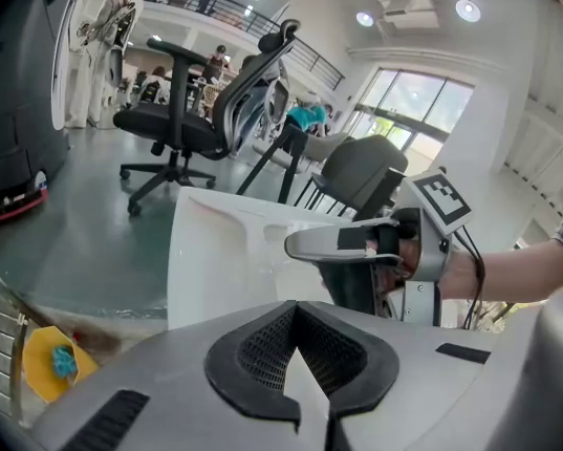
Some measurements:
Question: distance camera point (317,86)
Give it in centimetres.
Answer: ~415.4cm

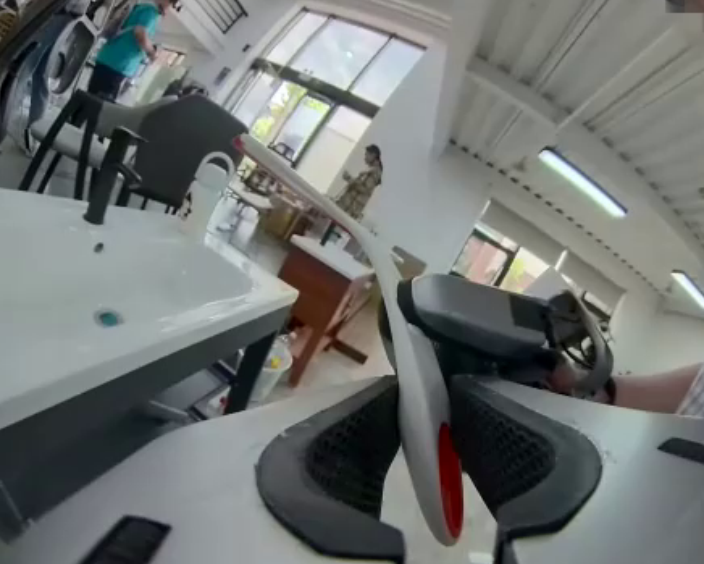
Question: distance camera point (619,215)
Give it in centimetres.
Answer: ~152.7cm

